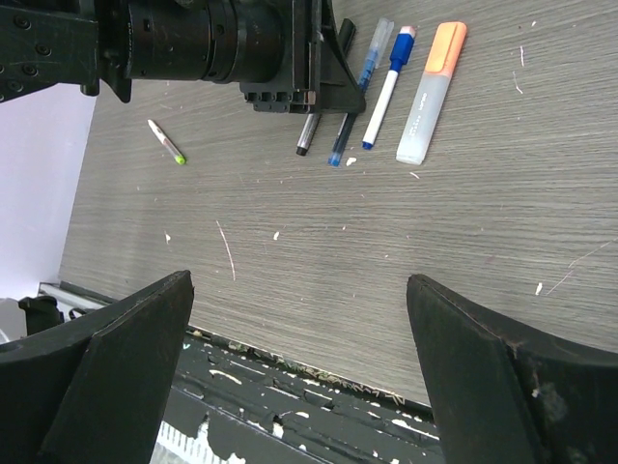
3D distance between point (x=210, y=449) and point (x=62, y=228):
56.3 cm
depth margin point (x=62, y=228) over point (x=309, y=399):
40.0 cm
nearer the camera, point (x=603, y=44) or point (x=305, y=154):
point (x=603, y=44)
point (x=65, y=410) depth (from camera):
7.2 cm
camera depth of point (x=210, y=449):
39.0 cm
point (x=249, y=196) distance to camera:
42.4 cm
